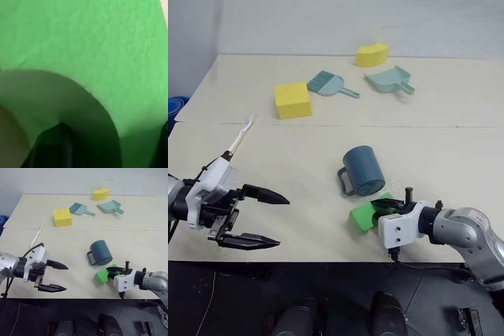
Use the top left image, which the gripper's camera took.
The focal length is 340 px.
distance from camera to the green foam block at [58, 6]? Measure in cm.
7.0 cm
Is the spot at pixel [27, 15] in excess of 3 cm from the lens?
yes
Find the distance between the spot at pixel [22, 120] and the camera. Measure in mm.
104 mm
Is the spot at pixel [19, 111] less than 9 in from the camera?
yes
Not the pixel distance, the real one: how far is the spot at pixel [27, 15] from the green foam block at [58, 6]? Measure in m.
0.007 m
